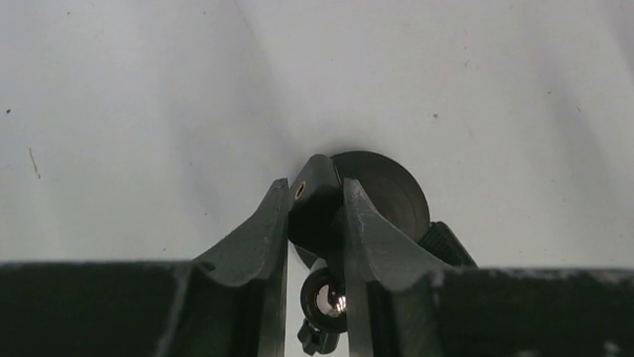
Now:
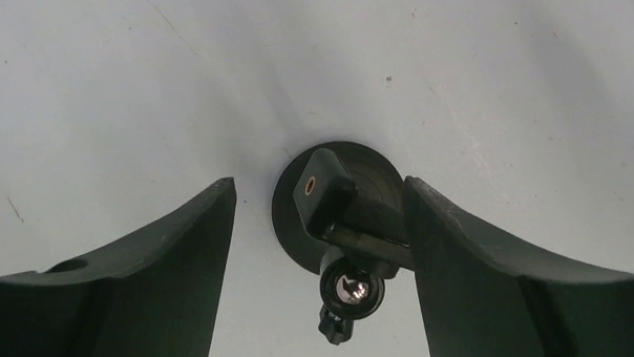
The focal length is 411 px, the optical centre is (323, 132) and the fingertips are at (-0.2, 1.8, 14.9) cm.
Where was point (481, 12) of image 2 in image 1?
[520, 76]
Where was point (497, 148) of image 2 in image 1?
[517, 198]
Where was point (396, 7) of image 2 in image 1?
[452, 54]
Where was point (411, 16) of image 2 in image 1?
[464, 65]
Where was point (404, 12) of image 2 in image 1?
[458, 60]
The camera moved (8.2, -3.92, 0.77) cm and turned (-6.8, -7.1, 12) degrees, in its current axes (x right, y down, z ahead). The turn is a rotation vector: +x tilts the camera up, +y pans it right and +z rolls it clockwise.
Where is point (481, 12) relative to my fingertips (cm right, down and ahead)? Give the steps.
In image 1: (520, 76)
Lens distortion: small
With the camera's turn undone = (520, 76) rotated by (6.8, 7.1, -12) degrees = (571, -30)
Disparity in x = 571 - 481 = 90 px
Pixels from centre = 571 - 323 = 248 px
Depth = (focal length × move right - pixels from centre × move ahead) / disparity = (411 × 8.2 - 248 × 0.77) / 90 = (3370.2 - 190.96) / 90 = 3179.24 / 90 = 35.3 cm
Right of the camera = (x - centre x) × depth / focal length = (481 - 323) × 35.3 / 411 = 13.6 cm
Down from the camera = (y - centre y) × depth / focal length = (12 - 132) × 35.3 / 411 = -10.3 cm
From the fingertips = (right, down, depth) - fingertips = (13.6, -10.3, 35.3) - (-0.2, 1.8, 14.9) = (13.8, -12.1, 20.4) cm
Would the fingertips close on that exact spot? no
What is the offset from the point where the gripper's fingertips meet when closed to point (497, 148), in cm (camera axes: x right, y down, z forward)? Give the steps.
In image 1: (517, 198)
Lens distortion: small
With the camera's turn undone = (517, 198) rotated by (6.8, 7.1, -12) degrees = (587, 102)
Disparity in x = 587 - 497 = 90 px
Pixels from centre = 587 - 323 = 264 px
Depth = (focal length × move right - pixels from centre × move ahead) / disparity = (411 × 8.2 - 264 × 0.77) / 90 = (3370.2 - 203.28) / 90 = 3166.92 / 90 = 35.2 cm
Right of the camera = (x - centre x) × depth / focal length = (497 - 323) × 35.2 / 411 = 14.9 cm
Down from the camera = (y - centre y) × depth / focal length = (148 - 132) × 35.2 / 411 = 1.4 cm
From the fingertips = (right, down, depth) - fingertips = (14.9, 1.4, 35.2) - (-0.2, 1.8, 14.9) = (15.1, -0.4, 20.3) cm
Would the fingertips close on that exact spot? no
